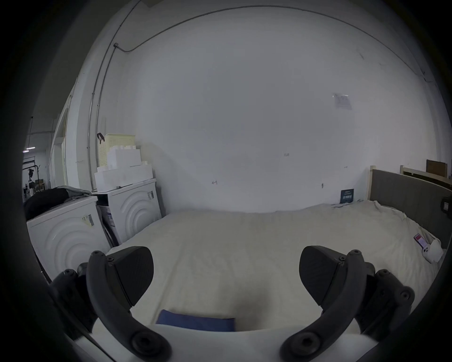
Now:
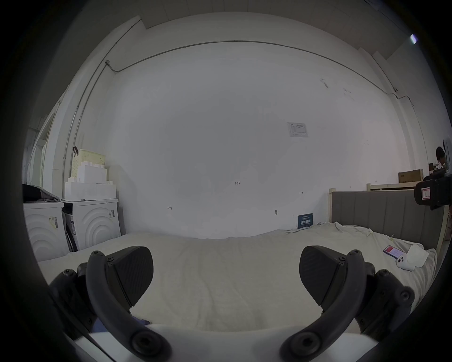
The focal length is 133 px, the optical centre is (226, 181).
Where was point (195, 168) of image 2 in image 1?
[241, 140]
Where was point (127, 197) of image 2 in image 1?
[165, 175]
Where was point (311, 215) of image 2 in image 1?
[352, 190]
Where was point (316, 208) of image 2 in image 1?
[357, 183]
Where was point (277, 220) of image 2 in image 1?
[323, 194]
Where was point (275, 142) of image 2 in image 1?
[321, 113]
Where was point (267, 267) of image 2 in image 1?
[325, 243]
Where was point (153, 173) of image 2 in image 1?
[193, 147]
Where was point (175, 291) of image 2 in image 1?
[248, 277]
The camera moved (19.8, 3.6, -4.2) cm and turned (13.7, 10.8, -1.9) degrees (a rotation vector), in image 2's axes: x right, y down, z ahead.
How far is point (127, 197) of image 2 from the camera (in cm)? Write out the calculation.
Match in image 1: (165, 175)
Lens distortion: too large to triangulate
Depth by eye ≈ 119.0 cm
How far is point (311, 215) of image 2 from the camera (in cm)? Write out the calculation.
Match in image 1: (352, 190)
Lens distortion: too large to triangulate
Depth by eye ≈ 111.5 cm
